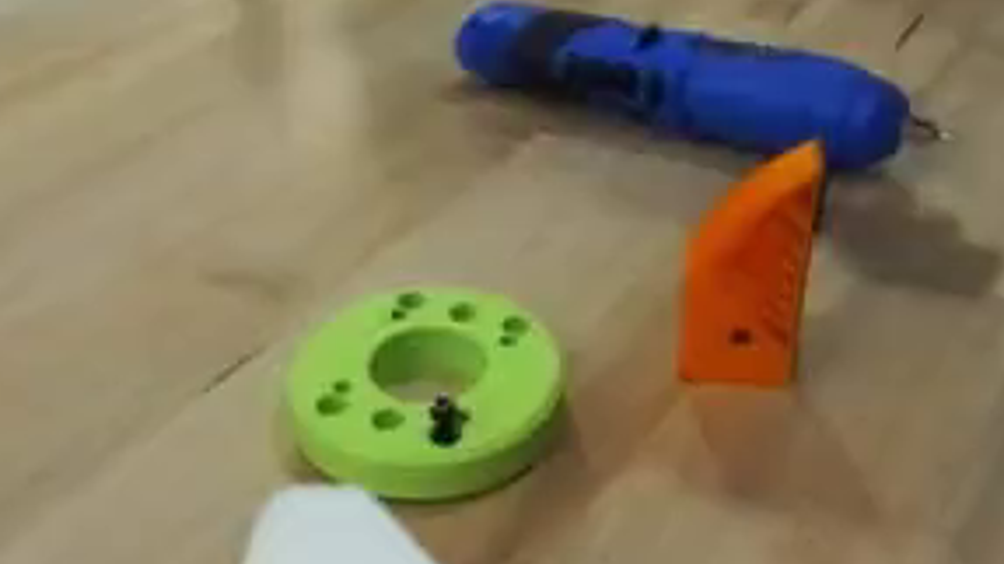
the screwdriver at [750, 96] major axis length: 22.8 cm
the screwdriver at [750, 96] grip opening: 4.5 cm
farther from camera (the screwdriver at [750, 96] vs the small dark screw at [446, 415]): the screwdriver
